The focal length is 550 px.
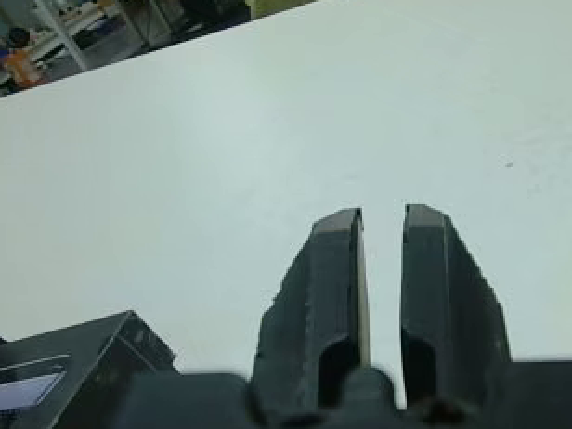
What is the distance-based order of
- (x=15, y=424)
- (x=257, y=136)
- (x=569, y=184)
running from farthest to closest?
(x=257, y=136)
(x=569, y=184)
(x=15, y=424)

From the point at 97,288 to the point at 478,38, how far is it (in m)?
0.297

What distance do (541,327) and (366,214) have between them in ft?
0.377

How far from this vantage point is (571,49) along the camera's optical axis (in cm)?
31.6

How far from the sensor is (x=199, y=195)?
1.205ft

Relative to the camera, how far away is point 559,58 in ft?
1.019

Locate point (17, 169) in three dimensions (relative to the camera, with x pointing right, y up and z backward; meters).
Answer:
(-0.249, 0.041, -0.576)

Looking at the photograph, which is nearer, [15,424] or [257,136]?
[15,424]

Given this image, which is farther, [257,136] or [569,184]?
[257,136]

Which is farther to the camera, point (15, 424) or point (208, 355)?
point (208, 355)

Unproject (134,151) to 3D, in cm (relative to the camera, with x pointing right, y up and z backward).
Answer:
(-12.2, 5.1, -48.7)

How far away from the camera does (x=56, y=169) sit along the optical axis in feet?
1.721

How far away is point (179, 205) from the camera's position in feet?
1.211

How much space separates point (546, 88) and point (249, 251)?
0.186 meters

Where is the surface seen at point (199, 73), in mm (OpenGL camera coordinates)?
(-85, 143, -594)

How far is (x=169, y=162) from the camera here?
43.5 cm

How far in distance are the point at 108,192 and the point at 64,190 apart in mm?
59

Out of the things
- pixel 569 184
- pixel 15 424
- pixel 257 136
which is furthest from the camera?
pixel 257 136

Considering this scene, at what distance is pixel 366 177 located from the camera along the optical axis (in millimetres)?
299

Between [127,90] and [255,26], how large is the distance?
0.519 ft

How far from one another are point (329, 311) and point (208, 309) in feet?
0.620

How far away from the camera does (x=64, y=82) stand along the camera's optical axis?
81.6 cm

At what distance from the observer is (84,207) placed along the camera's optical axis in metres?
0.432
